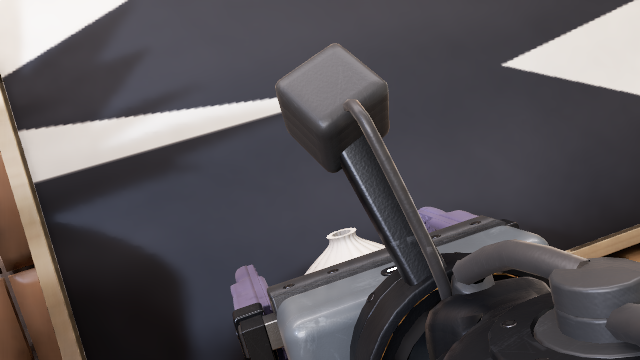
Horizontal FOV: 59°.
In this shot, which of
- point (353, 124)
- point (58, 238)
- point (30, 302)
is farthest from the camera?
point (30, 302)

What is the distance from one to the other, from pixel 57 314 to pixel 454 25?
334 millimetres

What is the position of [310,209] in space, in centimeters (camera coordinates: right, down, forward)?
(-0.7, 2.0, 39.0)

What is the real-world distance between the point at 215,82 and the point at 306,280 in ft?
0.69

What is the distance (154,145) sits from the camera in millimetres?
378

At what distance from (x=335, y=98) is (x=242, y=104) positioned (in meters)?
0.25

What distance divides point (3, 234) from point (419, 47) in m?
0.36

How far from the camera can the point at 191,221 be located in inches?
14.86

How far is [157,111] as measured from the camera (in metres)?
0.38

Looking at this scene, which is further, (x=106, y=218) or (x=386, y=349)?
(x=106, y=218)

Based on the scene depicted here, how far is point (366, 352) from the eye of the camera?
15.4 cm

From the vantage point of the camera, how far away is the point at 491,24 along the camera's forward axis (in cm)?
42.1

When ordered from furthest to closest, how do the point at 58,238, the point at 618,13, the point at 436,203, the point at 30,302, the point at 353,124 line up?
the point at 30,302 > the point at 618,13 > the point at 436,203 > the point at 58,238 > the point at 353,124

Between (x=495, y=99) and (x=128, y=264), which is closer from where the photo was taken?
(x=128, y=264)

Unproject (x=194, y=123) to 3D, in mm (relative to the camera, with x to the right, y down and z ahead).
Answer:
(-84, -38, 383)

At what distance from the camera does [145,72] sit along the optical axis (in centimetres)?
38.1

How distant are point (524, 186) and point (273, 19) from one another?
0.22 metres

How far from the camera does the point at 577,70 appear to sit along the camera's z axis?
0.43 meters

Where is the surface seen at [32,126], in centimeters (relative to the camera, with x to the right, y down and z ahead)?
(-18.5, -3.4, 36.7)

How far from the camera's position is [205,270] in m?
0.38

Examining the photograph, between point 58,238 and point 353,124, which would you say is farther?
point 58,238

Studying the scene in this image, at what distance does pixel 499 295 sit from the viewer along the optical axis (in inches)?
5.37

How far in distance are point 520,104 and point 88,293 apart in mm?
327
